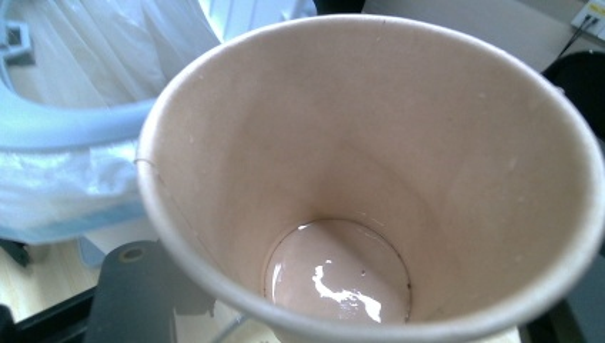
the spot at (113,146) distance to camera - 6 inches
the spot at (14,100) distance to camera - 5 inches
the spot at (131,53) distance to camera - 11 inches
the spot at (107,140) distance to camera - 5 inches
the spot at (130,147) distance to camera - 6 inches
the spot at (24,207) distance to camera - 6 inches
